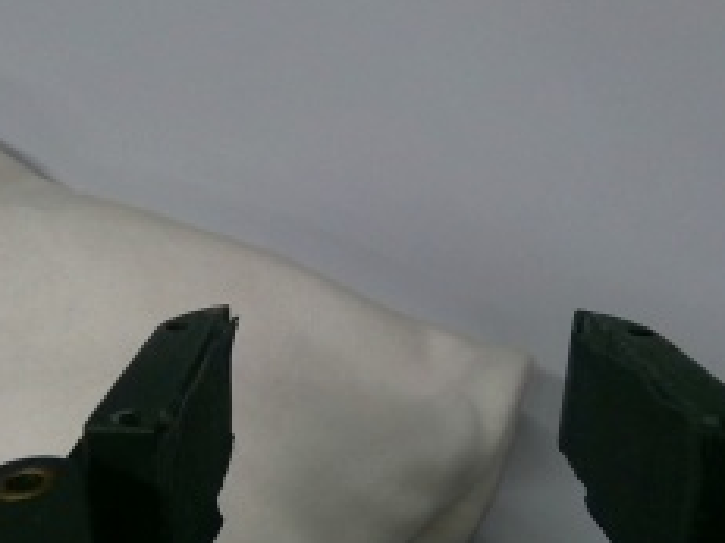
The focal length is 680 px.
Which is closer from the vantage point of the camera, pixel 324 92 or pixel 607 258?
pixel 607 258

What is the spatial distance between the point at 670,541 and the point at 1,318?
0.153m

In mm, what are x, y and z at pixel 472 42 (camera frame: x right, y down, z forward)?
(33, -70, 215)

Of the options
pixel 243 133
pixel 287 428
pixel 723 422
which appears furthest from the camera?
pixel 243 133

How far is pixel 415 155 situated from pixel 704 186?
0.239ft

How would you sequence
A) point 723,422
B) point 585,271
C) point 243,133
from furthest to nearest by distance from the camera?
1. point 243,133
2. point 585,271
3. point 723,422

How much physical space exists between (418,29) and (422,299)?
0.103m

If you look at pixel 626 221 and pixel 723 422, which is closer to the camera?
pixel 723 422

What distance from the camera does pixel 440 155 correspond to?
0.615ft

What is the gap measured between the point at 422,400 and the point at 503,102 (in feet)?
0.322

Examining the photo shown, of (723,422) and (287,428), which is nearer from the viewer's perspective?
(723,422)

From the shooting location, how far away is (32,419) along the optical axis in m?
0.147

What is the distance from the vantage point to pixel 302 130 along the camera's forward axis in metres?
0.198

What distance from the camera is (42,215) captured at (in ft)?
0.596

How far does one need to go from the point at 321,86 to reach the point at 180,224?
0.064 m

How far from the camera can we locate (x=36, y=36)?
9.39 inches

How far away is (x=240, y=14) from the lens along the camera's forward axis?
23.4 centimetres

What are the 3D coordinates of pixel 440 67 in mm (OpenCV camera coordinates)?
(23, -61, 209)

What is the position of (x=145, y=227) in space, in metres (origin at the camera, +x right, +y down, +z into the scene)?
(-0.057, -0.011, 0.176)

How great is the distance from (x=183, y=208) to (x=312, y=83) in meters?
0.058

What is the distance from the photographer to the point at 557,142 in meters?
0.187

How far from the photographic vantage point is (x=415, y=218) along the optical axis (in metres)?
0.175

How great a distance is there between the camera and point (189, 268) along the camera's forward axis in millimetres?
167
